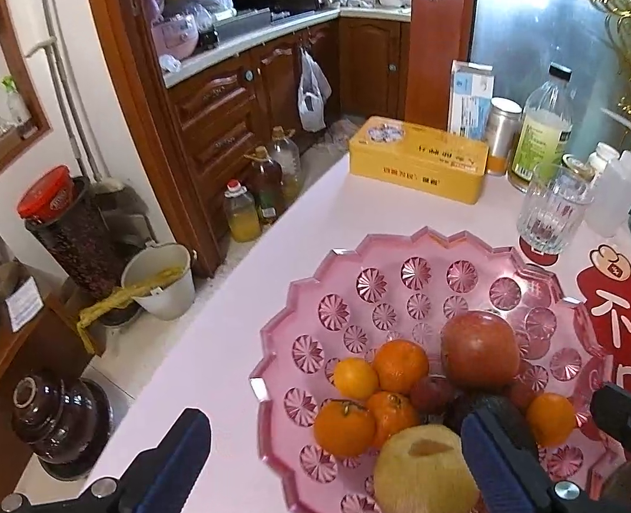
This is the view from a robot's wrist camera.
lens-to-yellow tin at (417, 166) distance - 17.7 inches
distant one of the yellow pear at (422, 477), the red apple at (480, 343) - the red apple
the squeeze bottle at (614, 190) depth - 14.2 inches
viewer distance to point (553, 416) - 7.5 inches
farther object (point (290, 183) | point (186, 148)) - point (290, 183)
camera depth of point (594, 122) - 16.9 inches
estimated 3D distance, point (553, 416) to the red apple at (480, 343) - 3.1 inches
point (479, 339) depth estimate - 9.5 inches
